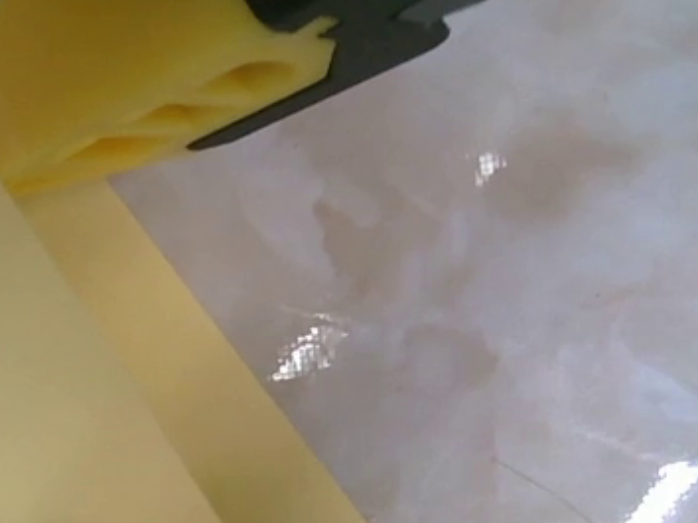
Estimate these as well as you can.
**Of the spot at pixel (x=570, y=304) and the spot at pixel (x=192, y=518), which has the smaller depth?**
the spot at pixel (x=192, y=518)

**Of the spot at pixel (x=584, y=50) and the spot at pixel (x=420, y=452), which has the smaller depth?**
the spot at pixel (x=420, y=452)

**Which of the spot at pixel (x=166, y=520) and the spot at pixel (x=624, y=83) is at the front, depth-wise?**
the spot at pixel (x=166, y=520)

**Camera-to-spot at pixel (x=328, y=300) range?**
14.5 cm

